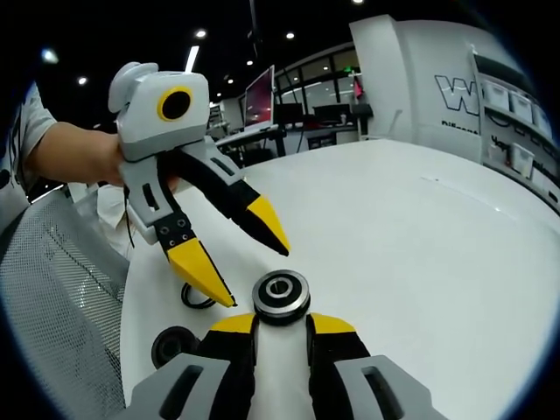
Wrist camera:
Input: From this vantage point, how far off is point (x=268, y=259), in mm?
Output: 184 millimeters
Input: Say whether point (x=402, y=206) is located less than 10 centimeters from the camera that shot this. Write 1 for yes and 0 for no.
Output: 0
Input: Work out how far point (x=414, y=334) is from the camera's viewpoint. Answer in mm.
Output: 86 millimeters
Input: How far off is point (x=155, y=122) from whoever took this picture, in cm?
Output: 9.0 centimeters
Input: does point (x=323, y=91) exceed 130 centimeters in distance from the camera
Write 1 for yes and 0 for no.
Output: 1
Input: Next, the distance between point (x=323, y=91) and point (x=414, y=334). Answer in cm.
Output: 392.6 centimeters
